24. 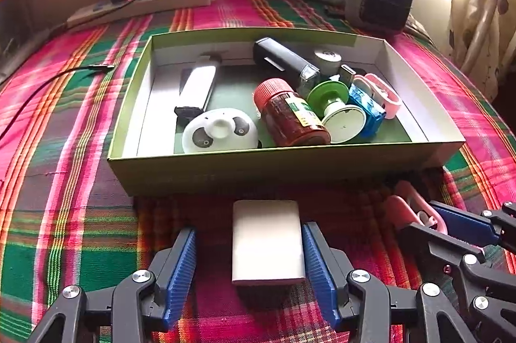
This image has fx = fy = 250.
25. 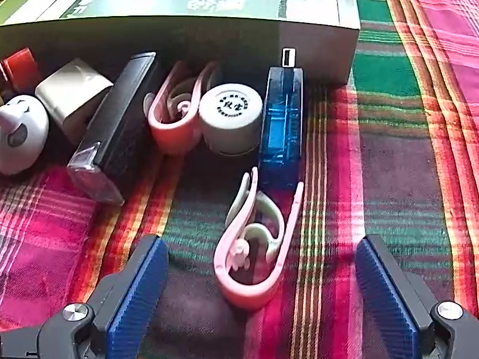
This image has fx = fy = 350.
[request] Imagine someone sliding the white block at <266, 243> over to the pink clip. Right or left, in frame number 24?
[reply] right
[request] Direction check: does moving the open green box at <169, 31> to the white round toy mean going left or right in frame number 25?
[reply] left
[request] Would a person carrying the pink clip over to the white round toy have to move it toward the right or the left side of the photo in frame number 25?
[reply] left
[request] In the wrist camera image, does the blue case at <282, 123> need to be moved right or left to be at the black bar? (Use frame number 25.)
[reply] left
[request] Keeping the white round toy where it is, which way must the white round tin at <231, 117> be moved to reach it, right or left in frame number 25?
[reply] left
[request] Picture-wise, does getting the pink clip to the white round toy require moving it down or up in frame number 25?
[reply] up
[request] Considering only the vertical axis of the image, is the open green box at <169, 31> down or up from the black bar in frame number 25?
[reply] up
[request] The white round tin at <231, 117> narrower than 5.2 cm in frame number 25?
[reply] yep
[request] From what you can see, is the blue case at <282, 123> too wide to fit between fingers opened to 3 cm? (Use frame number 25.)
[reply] nope
